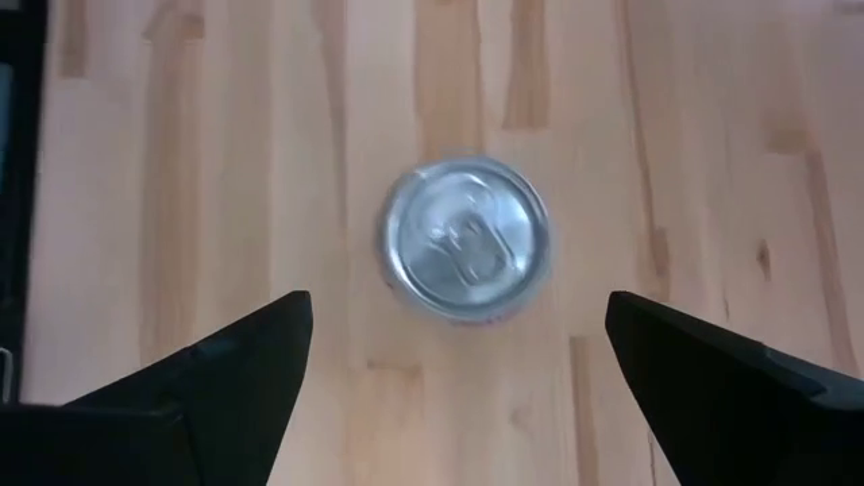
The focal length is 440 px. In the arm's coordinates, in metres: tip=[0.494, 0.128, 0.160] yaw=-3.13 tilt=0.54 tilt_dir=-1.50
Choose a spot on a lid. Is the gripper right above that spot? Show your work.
Lid: pixel (466, 220)
Going straight down, the gripper lands at: (465, 313)
Error right in the picture ≈ 0.001 m
Error up in the picture ≈ 0.030 m
Picture right, in the arm's axes = (cos(yaw), sin(yaw)) = (cos(-3.13), sin(-3.13)) = (-1.000, -0.012)
Picture up, in the arm's axes = (-sin(yaw), cos(yaw)) = (0.012, -1.000)
Move = error right × picture right + error up × picture up = 0.001 × (-1.000, -0.012) + 0.030 × (0.012, -1.000) = (-0.001, -0.030) m
New position = tip + move = (0.494, 0.128) + (-0.001, -0.030) = (0.493, 0.098) m
Distance to move = √((-0.001)² + (-0.030)²) = 0.030 m
Lined up (within 0.02 m)? 0.030 ≥ 0.02, so no
